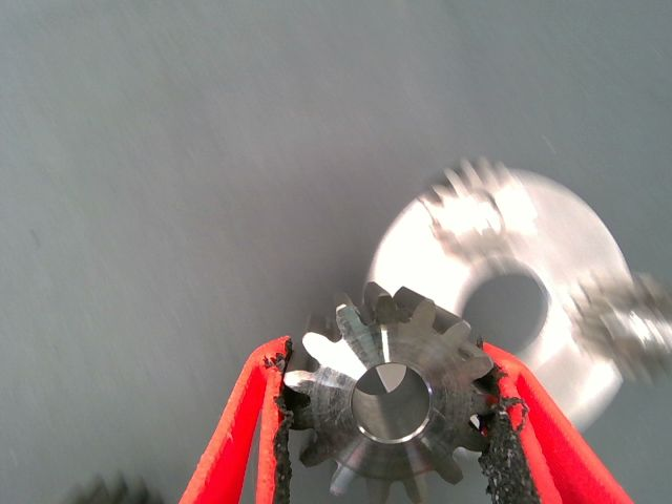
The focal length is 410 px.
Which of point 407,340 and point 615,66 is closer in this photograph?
point 407,340

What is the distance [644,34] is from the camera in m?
0.21

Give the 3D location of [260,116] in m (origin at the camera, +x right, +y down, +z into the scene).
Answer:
(-0.038, -0.066, 0.192)

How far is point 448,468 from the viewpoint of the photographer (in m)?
0.08

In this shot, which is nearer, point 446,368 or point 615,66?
point 446,368

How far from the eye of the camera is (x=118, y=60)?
0.18 meters

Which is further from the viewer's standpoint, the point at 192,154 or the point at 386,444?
the point at 192,154

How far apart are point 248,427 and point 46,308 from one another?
0.540 feet

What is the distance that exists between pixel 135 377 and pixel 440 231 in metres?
0.16

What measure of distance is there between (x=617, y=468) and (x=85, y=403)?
0.28 metres

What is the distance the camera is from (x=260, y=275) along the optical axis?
0.648 feet

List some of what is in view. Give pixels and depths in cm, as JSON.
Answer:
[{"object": "round metal plate", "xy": [571, 378], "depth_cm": 21.4}, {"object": "small gear", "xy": [391, 405], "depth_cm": 8.1}]

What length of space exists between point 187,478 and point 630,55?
312 mm

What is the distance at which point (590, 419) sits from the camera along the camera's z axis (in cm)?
22.3

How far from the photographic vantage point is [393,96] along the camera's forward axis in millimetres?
198

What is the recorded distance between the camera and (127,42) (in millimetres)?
184

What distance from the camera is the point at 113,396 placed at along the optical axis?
0.19 meters

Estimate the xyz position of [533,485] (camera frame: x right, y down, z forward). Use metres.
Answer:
(0.030, 0.036, 0.064)
